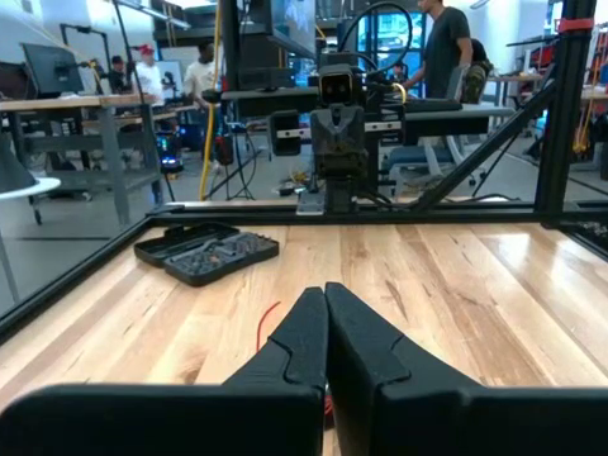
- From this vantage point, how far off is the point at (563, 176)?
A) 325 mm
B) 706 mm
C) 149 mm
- B
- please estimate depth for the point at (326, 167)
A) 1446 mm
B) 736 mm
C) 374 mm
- B
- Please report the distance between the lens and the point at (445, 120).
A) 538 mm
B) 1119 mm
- B
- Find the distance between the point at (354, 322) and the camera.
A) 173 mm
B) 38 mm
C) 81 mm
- C
